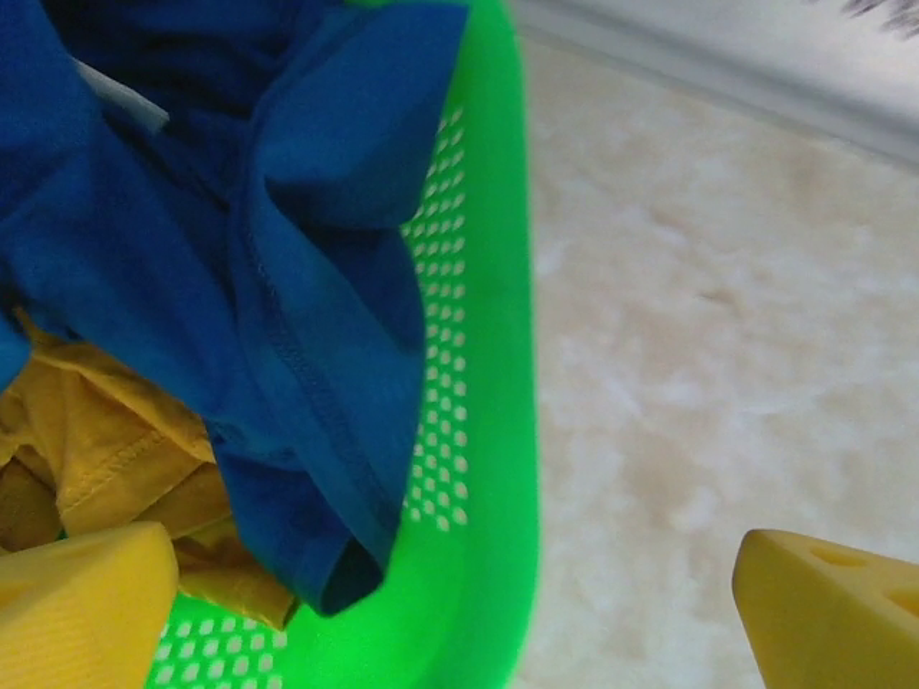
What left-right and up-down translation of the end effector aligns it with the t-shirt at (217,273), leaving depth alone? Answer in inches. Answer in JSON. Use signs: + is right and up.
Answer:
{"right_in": -2.7, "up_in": 0.8}
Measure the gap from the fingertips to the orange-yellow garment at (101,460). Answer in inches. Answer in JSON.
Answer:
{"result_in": 5.7}
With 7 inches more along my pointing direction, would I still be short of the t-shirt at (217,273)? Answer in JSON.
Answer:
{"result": false}
